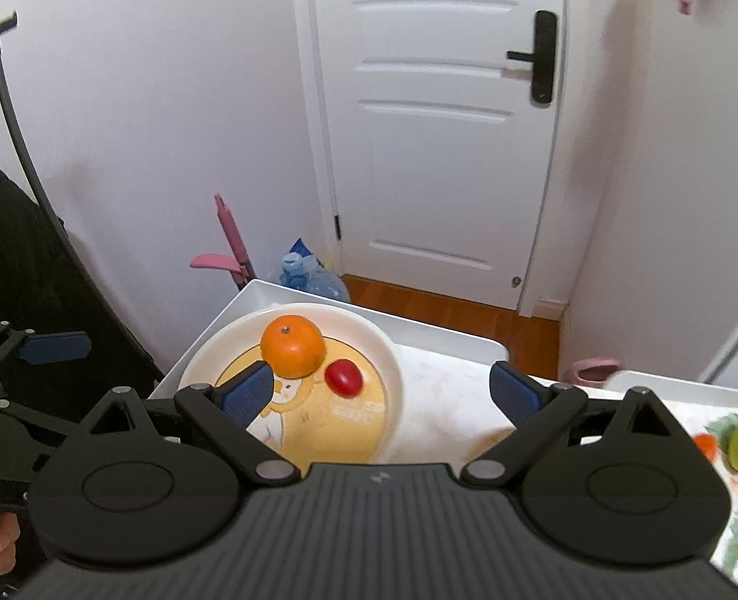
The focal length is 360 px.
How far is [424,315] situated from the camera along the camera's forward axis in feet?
4.720

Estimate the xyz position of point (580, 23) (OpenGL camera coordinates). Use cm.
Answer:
(55.9, 72.7, -61.0)

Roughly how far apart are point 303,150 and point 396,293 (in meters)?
0.706

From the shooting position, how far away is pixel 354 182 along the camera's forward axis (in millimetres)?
1277

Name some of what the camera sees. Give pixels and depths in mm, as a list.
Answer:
- white tray [220, 317]: 344 mm
- small red fruit [344, 378]: 299 mm

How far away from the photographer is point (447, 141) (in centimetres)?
103.3

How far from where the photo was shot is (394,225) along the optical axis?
1344mm

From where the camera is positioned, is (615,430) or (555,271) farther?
(555,271)

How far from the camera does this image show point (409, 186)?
1.201m

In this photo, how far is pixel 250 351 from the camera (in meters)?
0.345

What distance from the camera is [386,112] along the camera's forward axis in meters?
1.044

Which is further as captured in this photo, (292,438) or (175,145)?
(175,145)

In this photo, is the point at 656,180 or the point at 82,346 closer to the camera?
the point at 82,346

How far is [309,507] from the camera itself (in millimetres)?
50

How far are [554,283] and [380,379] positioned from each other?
114.7 cm

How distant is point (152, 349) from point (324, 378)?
0.695 meters

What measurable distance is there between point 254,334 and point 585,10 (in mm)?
1072

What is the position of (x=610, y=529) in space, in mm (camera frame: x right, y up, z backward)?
(36, -36, -37)
